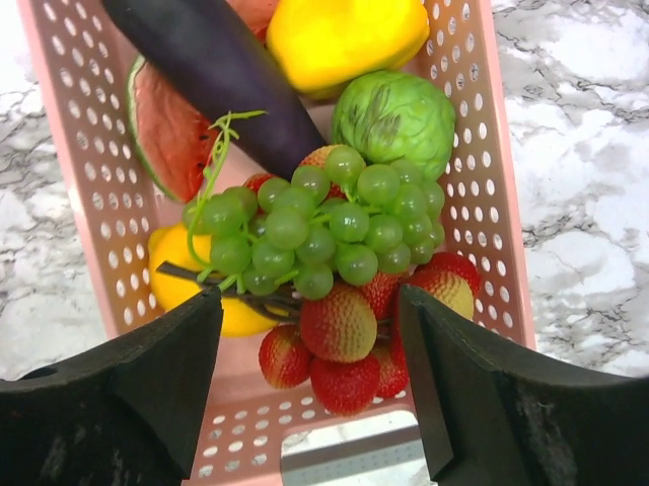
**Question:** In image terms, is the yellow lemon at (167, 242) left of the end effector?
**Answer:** Yes.

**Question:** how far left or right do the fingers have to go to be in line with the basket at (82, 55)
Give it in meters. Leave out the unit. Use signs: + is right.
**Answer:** -0.122

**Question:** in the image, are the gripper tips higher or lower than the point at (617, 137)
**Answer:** Lower.

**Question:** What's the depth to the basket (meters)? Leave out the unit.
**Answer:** 0.206

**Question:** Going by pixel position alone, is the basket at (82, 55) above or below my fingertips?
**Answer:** Above.

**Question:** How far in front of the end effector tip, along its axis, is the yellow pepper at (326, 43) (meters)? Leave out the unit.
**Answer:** 0.136

